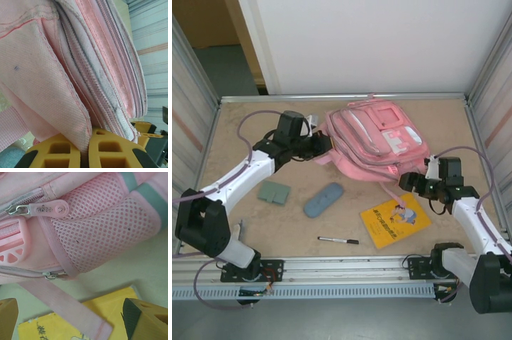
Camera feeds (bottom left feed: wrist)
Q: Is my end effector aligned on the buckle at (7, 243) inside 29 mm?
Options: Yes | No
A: No
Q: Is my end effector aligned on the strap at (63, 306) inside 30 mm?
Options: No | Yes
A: No
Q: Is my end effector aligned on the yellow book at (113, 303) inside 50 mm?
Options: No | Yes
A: No
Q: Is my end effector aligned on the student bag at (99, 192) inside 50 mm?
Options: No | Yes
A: No
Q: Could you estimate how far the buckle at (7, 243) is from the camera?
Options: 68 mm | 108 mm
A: 108 mm
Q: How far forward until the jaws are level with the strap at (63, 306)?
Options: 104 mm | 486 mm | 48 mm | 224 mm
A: 48 mm
